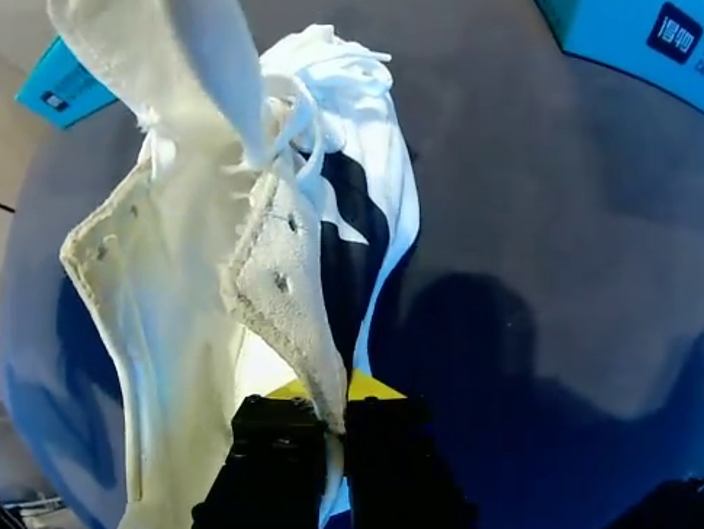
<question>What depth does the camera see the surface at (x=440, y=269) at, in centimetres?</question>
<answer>The camera is 16.1 centimetres from the surface at (x=440, y=269).</answer>
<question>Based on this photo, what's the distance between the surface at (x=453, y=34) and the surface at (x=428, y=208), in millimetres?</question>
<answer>Estimated: 163 millimetres.</answer>
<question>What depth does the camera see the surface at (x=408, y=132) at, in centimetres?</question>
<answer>The surface at (x=408, y=132) sits about 18.1 centimetres away.</answer>
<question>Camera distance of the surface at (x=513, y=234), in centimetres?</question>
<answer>The camera is 15.5 centimetres from the surface at (x=513, y=234).</answer>
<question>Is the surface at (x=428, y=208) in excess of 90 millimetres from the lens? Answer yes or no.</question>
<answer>Yes</answer>
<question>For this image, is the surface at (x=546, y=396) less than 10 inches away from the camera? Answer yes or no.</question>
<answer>Yes</answer>
